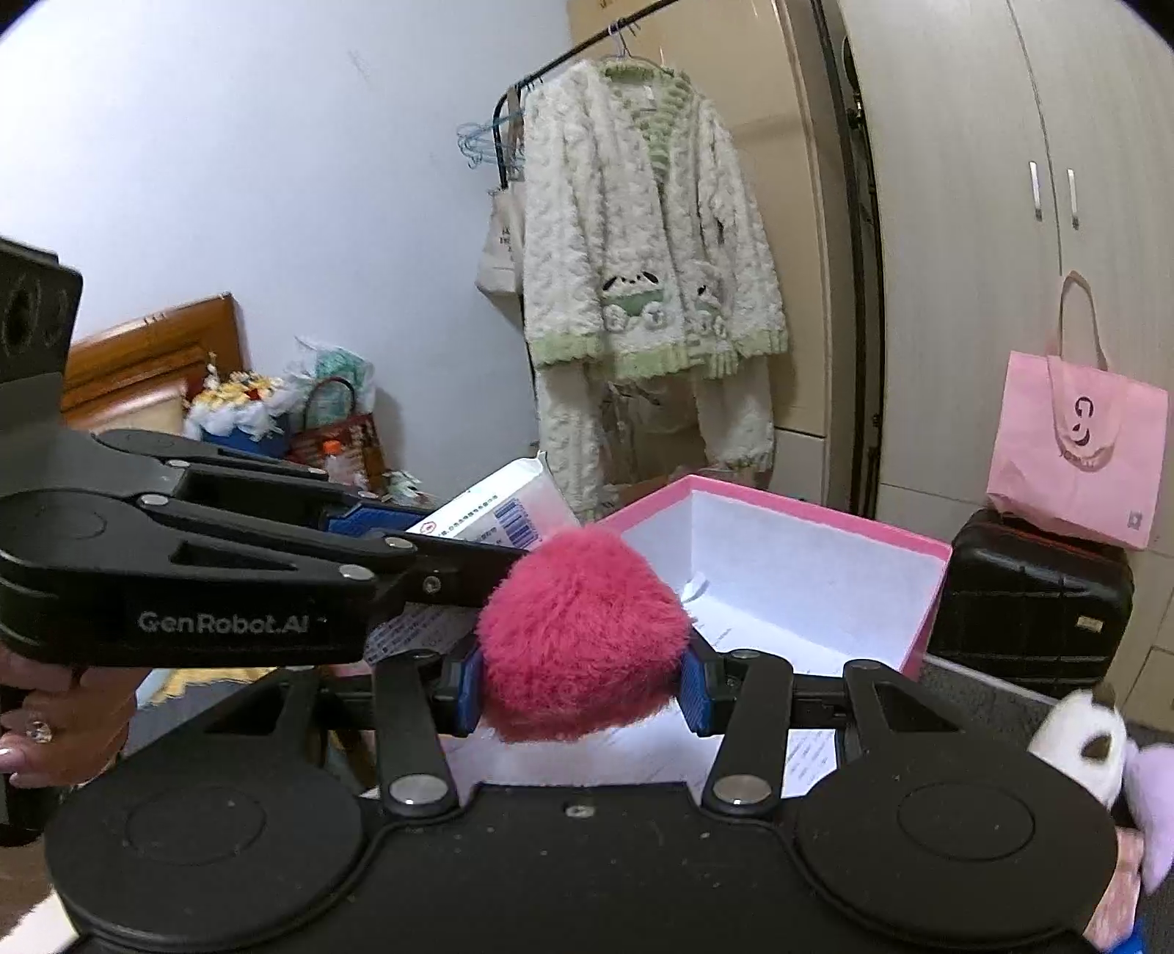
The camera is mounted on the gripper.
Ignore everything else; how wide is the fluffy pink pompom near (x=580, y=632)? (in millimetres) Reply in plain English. A grasp on the fluffy pink pompom near (x=580, y=632) requires a jaw opening of about 49 mm.
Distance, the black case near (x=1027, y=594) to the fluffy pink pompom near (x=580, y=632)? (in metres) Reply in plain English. The straight-line distance between the black case near (x=1027, y=594) and the fluffy pink pompom near (x=580, y=632) is 0.859 m.
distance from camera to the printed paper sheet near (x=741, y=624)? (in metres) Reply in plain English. The range from the camera to the printed paper sheet near (x=741, y=624) is 0.403 m.
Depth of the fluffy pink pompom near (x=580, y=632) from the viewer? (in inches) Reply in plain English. The fluffy pink pompom near (x=580, y=632) sits 4.7 in from the camera.
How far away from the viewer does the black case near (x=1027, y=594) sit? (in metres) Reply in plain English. The black case near (x=1027, y=594) lies at roughly 0.622 m from the camera.
